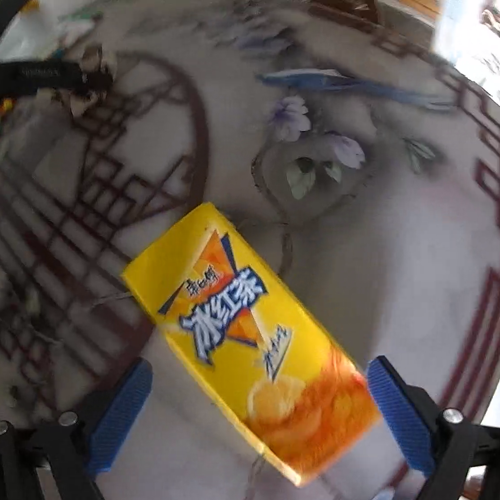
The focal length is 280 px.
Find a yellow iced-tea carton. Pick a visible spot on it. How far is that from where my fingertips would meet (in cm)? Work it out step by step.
Where the fingertips would meet: at (262, 358), depth: about 12.9 cm
Yellow iced-tea carton: at (278, 376), depth: about 11.2 cm
Ahead = object depth - fingertip depth = 11.2 - 12.9 = -1.7 cm
Right of the fingertips: about 0.7 cm
Down from the fingertips: about 0.3 cm
Total distance = sqrt(ahead^2 + right^2 + down^2) = sqrt((-1.7)^2 + 0.7^2 + 0.3^2) = 1.9 cm
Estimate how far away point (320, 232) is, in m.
0.16
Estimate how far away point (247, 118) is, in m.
0.18
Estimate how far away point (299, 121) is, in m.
0.18
